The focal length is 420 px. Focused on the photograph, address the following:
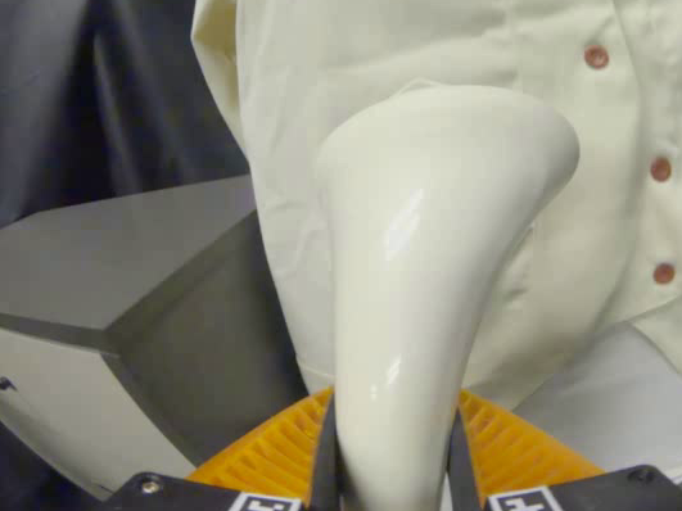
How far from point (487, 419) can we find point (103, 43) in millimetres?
859

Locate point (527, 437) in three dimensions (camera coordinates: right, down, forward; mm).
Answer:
(50, 61, 100)

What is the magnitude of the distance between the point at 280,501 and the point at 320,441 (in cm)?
3.5

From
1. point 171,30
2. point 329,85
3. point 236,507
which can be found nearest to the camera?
point 236,507

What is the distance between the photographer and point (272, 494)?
0.275 feet

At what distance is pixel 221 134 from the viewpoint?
0.630 metres

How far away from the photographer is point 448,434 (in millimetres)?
108

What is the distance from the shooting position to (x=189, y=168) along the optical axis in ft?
2.223

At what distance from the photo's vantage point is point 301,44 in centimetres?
20.1

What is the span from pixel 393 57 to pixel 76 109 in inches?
28.36

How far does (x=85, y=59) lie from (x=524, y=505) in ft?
2.945

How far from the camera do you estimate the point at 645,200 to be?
0.185 meters

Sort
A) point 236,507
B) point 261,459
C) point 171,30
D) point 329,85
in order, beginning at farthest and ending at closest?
point 171,30 → point 329,85 → point 261,459 → point 236,507

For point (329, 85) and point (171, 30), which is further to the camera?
point (171, 30)

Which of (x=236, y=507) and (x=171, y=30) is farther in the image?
(x=171, y=30)

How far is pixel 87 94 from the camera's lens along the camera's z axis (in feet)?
2.108

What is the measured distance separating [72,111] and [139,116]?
15.3 cm

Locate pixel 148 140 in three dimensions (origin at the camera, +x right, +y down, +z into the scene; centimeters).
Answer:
(-35.1, -22.2, 67.2)

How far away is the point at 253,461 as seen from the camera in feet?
0.324

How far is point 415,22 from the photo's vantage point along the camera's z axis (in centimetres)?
18.0

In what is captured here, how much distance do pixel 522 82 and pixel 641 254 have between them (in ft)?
0.432

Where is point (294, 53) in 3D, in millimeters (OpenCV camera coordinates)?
(-29, -124, 204)
